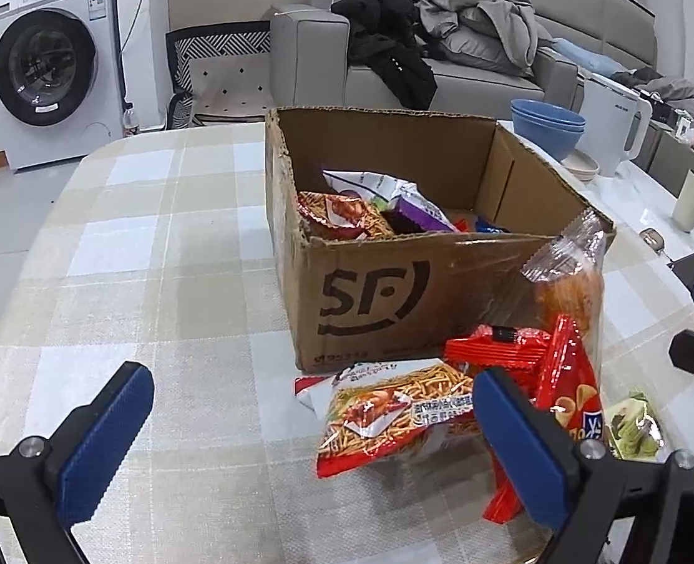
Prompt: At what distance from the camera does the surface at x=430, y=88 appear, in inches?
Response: 69.9 in

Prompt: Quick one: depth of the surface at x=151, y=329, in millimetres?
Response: 307 mm

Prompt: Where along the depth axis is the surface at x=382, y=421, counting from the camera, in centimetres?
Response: 18.3 cm

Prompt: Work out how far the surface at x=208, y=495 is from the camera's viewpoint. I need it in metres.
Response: 0.214 m

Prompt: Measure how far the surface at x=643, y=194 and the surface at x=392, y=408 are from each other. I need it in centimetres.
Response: 136.4 cm

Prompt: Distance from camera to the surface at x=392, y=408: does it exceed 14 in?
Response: no

